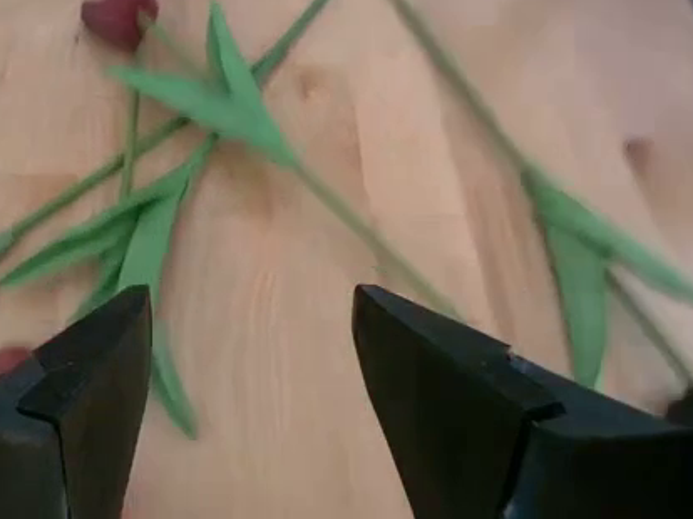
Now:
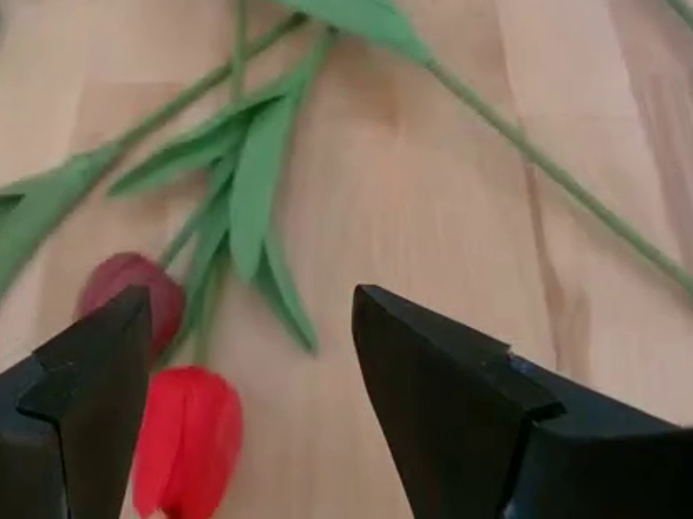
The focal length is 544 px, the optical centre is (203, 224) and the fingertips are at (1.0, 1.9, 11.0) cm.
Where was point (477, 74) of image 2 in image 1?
[338, 177]
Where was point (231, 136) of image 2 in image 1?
[120, 228]
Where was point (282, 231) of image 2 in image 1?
[165, 319]
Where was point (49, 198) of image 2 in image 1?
out of view
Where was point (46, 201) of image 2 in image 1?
out of view
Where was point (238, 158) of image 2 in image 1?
[126, 250]
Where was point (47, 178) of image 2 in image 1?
out of view
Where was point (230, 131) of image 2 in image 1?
[119, 223]
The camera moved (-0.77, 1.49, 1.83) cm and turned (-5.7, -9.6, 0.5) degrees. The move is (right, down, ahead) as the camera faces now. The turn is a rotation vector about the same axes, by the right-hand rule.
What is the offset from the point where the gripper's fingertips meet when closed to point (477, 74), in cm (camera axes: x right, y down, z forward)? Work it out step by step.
Match in image 1: (338, 177)
Lens distortion: small
Corrected for the turn = (338, 177) rotated by (5.7, 9.6, -0.5) degrees = (442, 116)
Parallax in y = 116 − 74 = 42 px
Pixels from centre = 116 − 224 = -108 px
Depth = (focal length × move down − pixels from centre × move ahead) / parallax = (544 × 1.49 − (-108) × 1.83) / 42 = (810.56 − (-197.64)) / 42 = 1008.2 / 42 = 24.0 cm
Right of the camera = (x − centre x) × depth / focal length = (477 − 203) × 24.0 / 544 = 12.1 cm
Down from the camera = (y − centre y) × depth / focal length = (74 − 224) × 24.0 / 544 = -6.6 cm
Offset = (right, down, depth) − fingertips = (12.1, -6.6, 24.0) − (1.0, 1.9, 11.0) = (11.1, -8.5, 13.0) cm
Is that point where the fingertips would close? no
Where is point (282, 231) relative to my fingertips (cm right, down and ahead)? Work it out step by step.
Match in image 1: (165, 319)
Lens distortion: small
Corrected for the turn = (165, 319) rotated by (5.7, 9.6, -0.5) degrees = (257, 264)
Parallax in y = 264 − 231 = 33 px
Pixels from centre = 264 − 224 = 40 px
Depth = (focal length × move down − pixels from centre × move ahead) / parallax = (544 × 1.49 − 40 × 1.83) / 33 = (810.56 − 73.2) / 33 = 737.36 / 33 = 22.3 cm
Right of the camera = (x − centre x) × depth / focal length = (282 − 203) × 22.3 / 544 = 3.2 cm
Down from the camera = (y − centre y) × depth / focal length = (231 − 224) × 22.3 / 544 = 0.3 cm
Offset = (right, down, depth) − fingertips = (3.2, 0.3, 22.3) − (1.0, 1.9, 11.0) = (2.2, -1.6, 11.3) cm
Is that point where the fingertips would close? no
